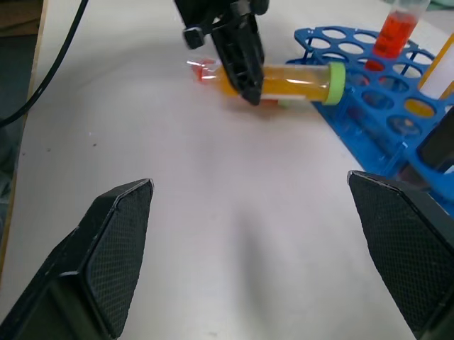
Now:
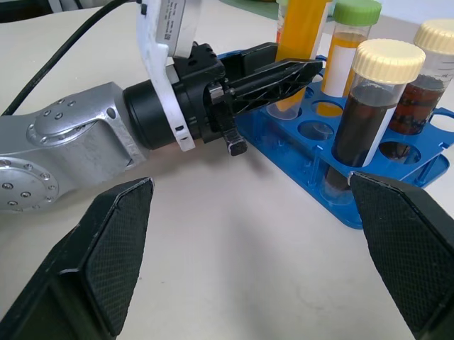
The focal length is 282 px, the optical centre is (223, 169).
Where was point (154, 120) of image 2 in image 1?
moved
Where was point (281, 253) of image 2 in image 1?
[339, 230]
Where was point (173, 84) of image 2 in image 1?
moved
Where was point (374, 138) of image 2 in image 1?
out of view
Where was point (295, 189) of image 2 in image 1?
hidden
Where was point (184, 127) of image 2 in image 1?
moved
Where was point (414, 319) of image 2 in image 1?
on the gripper
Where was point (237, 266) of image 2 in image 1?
[297, 230]
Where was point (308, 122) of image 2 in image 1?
[398, 116]
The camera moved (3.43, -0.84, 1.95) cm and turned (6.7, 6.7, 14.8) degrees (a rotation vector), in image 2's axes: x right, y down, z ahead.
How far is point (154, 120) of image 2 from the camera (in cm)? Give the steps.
In image 1: it moved, so can't triangulate
Estimated depth ≈ 18.9 cm
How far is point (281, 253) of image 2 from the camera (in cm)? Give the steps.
In image 1: (339, 230)
Lens distortion: small
With the camera's turn undone = (339, 230) rotated by (-6.7, -6.7, -14.8) degrees = (320, 234)
Disparity in x = 320 − 281 = 39 px
Pixels from centre = 320 − 223 = 97 px
Depth = (focal length × move right − pixels from centre × move ahead) / disparity = (282 × 3.43 − 97 × 1.95) / 39 = (967.26 − 189.15) / 39 = 778.11 / 39 = 20.0 cm
